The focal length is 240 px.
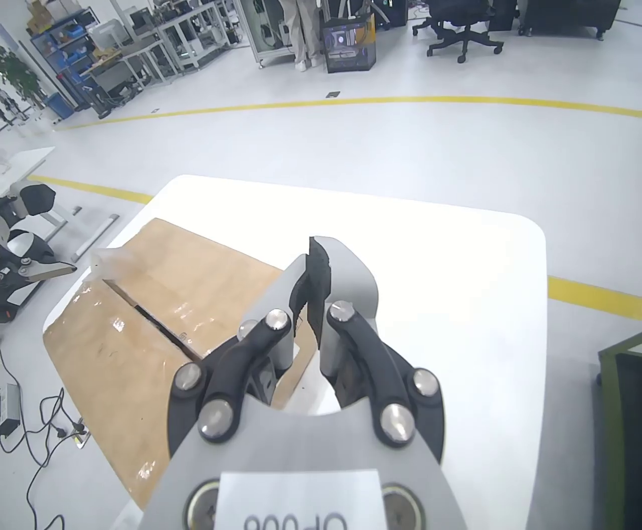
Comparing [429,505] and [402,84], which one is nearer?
[429,505]

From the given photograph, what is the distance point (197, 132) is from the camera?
2460 millimetres

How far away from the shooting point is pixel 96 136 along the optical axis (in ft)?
10.910

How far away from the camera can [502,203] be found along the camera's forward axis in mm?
1147

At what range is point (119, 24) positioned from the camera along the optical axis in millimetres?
3563

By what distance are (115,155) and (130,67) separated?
2.485 metres

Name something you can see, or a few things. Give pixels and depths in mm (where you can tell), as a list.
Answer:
- dark green bin (622, 402)
- box (150, 320): 290 mm

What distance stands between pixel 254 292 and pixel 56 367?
27.8 centimetres

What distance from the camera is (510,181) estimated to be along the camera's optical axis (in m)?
1.207

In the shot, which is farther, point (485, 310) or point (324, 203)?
point (324, 203)

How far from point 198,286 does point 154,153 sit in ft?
9.372

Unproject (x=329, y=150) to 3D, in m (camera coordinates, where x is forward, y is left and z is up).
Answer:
(1.735, -0.144, 0.793)

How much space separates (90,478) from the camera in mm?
895

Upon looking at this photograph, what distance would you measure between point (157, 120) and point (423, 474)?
397.6cm

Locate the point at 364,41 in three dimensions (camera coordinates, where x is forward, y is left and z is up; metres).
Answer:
(2.153, -0.539, 2.074)

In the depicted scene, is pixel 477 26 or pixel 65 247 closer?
pixel 65 247

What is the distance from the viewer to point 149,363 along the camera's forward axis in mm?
249

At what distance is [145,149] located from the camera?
2.569 meters
